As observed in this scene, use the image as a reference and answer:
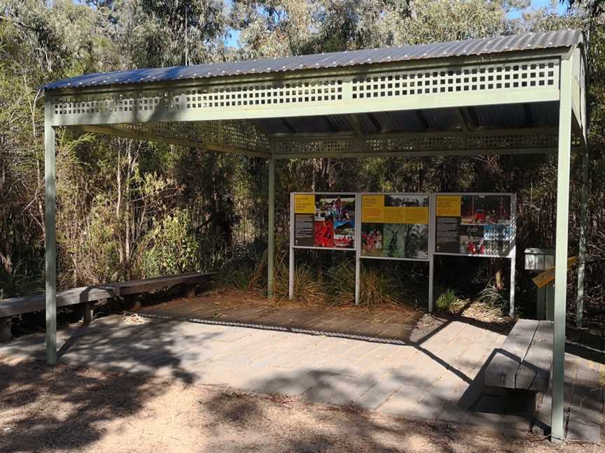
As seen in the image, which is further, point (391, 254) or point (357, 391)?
point (391, 254)

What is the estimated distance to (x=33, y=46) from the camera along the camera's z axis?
41.0 ft

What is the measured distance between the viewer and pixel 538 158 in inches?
365

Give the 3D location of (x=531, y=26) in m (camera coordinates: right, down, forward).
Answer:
(6.57, -5.75, 16.61)

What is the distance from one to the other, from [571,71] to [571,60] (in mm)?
83

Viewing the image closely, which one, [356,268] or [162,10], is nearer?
[356,268]

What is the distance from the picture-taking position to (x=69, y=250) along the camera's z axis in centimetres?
962

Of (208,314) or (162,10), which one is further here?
(162,10)

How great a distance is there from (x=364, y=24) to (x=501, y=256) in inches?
253

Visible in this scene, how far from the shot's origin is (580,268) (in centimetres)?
736

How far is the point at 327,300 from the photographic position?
30.8ft

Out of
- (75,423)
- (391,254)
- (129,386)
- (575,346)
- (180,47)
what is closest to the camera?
(75,423)

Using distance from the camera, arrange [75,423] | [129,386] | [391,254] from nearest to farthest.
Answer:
1. [75,423]
2. [129,386]
3. [391,254]

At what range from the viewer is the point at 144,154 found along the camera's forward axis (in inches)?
423

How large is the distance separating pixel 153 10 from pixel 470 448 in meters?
11.9

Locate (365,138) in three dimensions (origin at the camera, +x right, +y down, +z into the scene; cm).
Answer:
(97, -134, 886)

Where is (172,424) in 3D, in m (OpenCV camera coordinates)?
(-0.94, 1.43, 4.17)

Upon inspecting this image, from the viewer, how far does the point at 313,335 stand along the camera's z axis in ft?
23.2

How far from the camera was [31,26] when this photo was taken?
44.6ft

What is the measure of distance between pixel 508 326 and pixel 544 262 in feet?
3.20

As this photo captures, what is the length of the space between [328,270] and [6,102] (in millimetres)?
5718

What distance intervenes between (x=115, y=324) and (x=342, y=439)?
4.69 meters

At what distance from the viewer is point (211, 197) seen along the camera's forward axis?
38.9 ft
